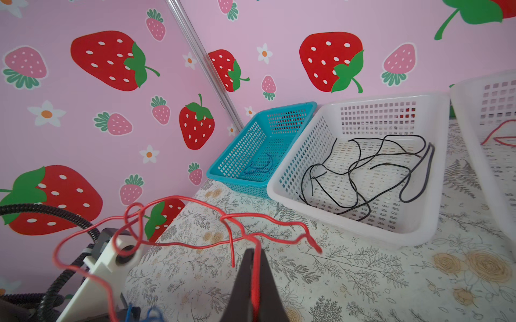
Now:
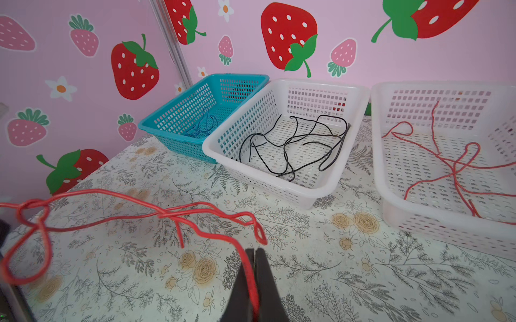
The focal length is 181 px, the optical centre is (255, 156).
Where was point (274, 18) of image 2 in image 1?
[313, 48]
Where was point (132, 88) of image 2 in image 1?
[196, 140]
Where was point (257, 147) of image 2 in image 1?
[318, 178]
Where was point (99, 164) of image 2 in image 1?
[178, 209]
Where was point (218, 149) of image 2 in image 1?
[282, 190]
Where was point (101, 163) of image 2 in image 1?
[179, 209]
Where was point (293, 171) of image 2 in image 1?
[366, 202]
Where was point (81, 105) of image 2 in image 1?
[162, 163]
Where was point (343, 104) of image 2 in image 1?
[412, 115]
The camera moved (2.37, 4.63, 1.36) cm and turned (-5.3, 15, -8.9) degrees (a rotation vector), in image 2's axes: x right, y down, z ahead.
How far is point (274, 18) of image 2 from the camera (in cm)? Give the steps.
Match in image 1: (313, 48)
Lens distortion: small, but non-square pixels can throw off triangulation
Depth ≈ 53.5 cm
